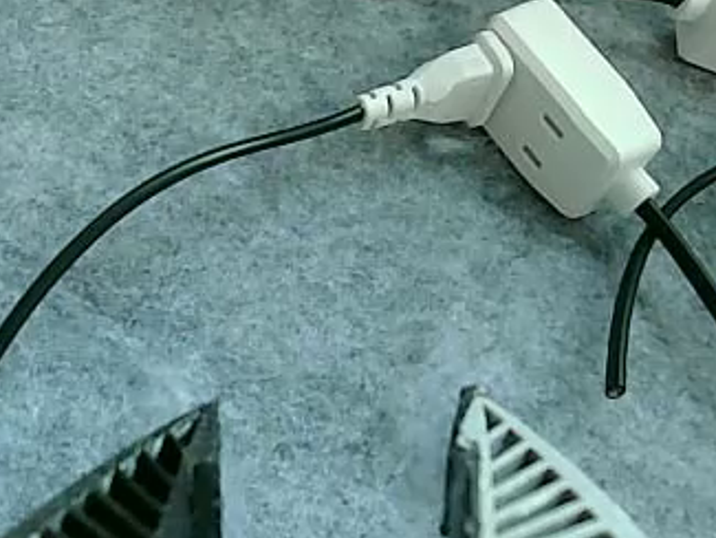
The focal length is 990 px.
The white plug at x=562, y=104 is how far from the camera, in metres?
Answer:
0.232 metres.
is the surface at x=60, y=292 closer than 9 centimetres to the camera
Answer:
No
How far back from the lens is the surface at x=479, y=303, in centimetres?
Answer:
It's roughly 23.1 centimetres from the lens.
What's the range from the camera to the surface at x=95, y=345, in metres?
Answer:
0.198 metres from the camera.
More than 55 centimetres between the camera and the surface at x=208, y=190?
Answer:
No
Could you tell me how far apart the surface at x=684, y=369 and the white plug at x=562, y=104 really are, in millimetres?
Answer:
It comes to 68 millimetres.
